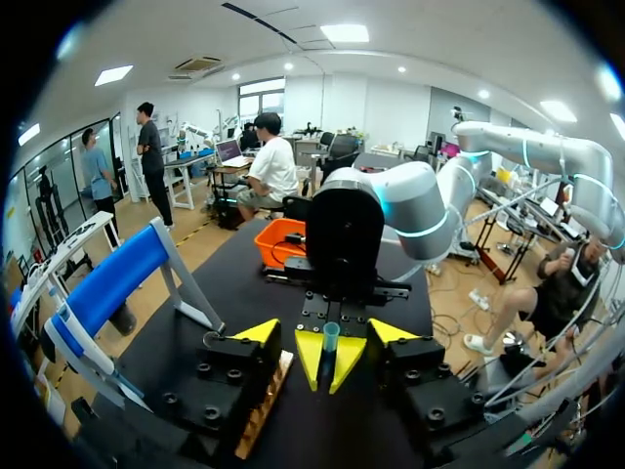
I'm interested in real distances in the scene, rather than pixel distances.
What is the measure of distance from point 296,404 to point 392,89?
5461 millimetres

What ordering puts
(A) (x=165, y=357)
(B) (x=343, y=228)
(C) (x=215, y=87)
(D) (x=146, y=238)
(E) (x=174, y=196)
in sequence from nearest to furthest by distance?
(B) (x=343, y=228)
(D) (x=146, y=238)
(A) (x=165, y=357)
(E) (x=174, y=196)
(C) (x=215, y=87)

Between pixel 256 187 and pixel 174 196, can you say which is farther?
pixel 174 196

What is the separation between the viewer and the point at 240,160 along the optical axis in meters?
1.940

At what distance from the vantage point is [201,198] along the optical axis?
119.34 inches

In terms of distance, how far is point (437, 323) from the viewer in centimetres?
131.7

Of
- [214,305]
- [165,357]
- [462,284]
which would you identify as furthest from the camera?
[462,284]

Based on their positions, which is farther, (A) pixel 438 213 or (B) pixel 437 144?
(B) pixel 437 144

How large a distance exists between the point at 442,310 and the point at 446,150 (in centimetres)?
424.2

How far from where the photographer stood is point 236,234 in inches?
29.01

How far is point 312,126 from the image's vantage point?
4700 mm

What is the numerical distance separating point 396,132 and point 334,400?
17.201 feet

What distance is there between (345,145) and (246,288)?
9.326ft

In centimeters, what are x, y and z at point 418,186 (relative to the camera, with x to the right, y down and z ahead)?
(13.3, -8.2, 26.0)

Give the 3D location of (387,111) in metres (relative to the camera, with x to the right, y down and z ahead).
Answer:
(1.527, -3.155, 4.031)

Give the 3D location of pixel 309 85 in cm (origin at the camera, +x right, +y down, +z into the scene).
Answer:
(-34.9, -403.0, 411.5)

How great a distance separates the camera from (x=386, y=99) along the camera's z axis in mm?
3855

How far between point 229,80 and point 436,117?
5.323 meters

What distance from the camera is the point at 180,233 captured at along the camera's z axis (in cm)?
214.0

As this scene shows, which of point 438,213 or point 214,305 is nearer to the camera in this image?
point 438,213

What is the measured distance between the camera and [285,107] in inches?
180.68

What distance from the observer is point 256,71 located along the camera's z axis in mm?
3411

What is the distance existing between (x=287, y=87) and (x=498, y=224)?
19.173 feet
